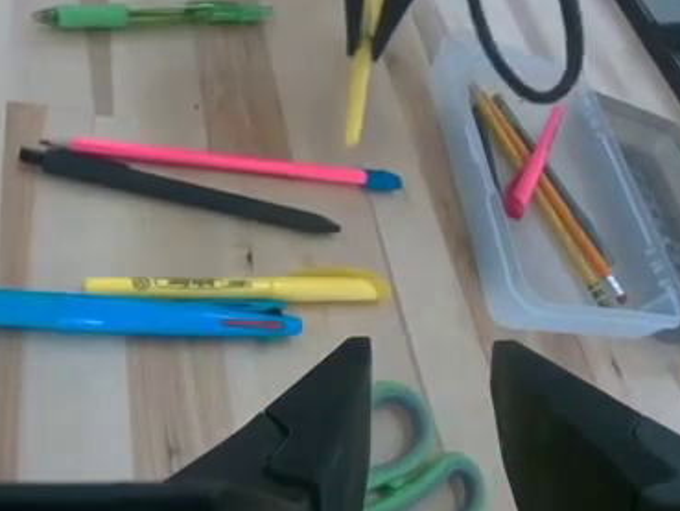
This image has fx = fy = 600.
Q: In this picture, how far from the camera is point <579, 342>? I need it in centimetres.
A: It's roughly 35.3 cm from the lens.
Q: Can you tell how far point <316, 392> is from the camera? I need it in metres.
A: Maybe 0.082 m.
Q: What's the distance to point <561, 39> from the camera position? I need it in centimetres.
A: It's roughly 57.3 cm from the lens.
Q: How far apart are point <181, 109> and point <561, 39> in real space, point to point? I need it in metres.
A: Estimated: 0.419 m.
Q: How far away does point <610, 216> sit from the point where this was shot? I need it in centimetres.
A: It's 40.4 cm away.
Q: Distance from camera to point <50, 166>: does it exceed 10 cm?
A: yes
